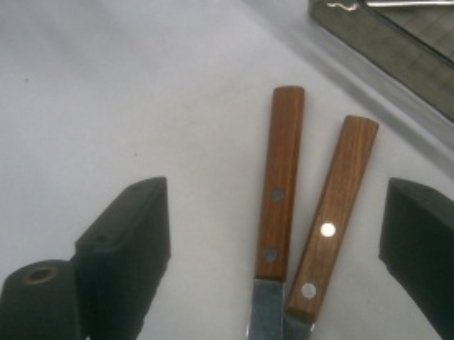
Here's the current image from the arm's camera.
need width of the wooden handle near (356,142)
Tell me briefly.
Close to 0.5 in.
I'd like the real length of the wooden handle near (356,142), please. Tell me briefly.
Looks like 3.8 in.
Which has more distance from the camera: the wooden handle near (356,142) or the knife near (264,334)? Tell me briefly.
The wooden handle, by depth.
